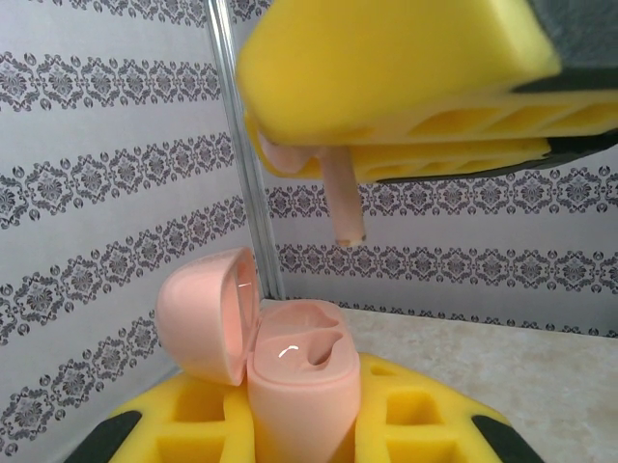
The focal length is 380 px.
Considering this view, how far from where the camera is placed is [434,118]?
0.168 feet

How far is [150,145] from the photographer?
637 mm

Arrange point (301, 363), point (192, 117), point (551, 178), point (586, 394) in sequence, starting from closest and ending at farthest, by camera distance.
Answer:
point (301, 363) → point (586, 394) → point (551, 178) → point (192, 117)

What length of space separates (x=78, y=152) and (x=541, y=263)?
0.733 meters

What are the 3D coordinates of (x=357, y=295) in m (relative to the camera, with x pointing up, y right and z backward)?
(-0.131, 0.118, -0.816)

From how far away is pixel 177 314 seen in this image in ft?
0.208

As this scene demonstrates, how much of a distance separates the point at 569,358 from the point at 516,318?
5.96 inches

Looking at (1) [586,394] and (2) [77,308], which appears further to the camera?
(2) [77,308]

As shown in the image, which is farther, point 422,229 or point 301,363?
point 422,229

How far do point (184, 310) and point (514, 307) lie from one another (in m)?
0.723

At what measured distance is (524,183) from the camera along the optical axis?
59.2cm

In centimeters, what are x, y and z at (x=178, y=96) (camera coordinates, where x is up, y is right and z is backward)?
(25.0, -22.6, -68.6)

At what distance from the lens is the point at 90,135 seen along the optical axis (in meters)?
0.549

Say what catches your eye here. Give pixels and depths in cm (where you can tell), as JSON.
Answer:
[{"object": "pinkish earbud", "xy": [340, 199]}, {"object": "pink charging case", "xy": [305, 380], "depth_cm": 5.9}]

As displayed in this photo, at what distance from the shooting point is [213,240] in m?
0.767

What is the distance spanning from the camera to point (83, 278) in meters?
0.542

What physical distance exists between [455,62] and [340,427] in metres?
0.054

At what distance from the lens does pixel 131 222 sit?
0.609 meters
